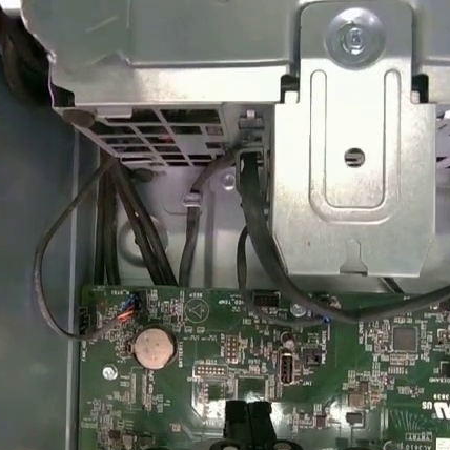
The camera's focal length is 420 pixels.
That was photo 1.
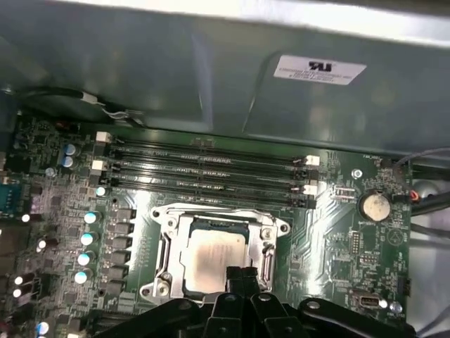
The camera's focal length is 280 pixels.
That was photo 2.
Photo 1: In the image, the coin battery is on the left.
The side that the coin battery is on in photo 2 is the right.
